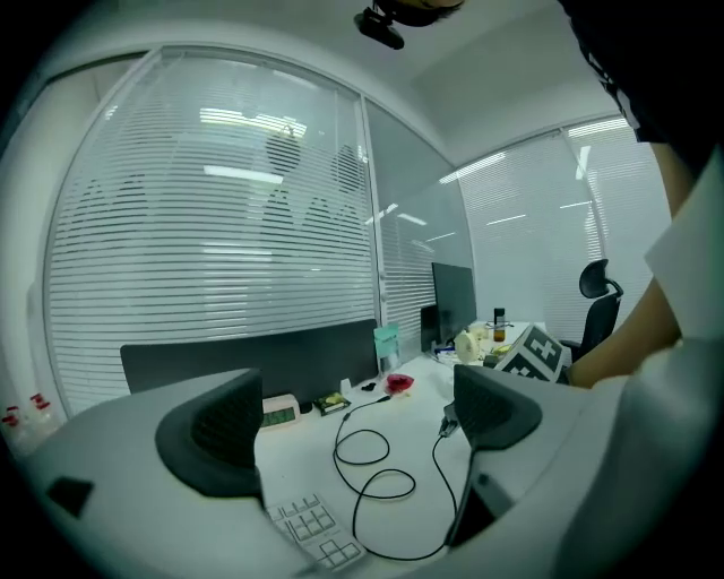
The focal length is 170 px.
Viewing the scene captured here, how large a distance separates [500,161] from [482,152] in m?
0.235

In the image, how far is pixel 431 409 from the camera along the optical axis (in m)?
0.430

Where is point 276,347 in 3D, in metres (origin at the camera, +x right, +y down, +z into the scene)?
(-0.245, 0.173, 0.445)

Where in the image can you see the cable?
(378, 486)

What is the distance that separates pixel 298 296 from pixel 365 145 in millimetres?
895

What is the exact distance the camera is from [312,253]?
60.6 cm

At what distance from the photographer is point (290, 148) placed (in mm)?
565

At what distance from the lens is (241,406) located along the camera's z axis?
72 millimetres

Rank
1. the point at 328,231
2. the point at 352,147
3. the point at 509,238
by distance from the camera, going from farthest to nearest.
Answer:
the point at 509,238
the point at 352,147
the point at 328,231

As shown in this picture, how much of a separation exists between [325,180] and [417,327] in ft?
2.823

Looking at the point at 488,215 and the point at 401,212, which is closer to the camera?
the point at 401,212

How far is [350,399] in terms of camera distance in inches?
20.49

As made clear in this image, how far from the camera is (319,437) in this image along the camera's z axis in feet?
1.157

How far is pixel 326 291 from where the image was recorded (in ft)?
2.048

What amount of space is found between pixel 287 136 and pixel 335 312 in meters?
0.782

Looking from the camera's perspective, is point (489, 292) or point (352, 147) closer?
point (352, 147)

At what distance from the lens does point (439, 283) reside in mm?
770

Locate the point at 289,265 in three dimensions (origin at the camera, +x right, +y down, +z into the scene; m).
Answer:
(-0.249, -0.076, 0.553)
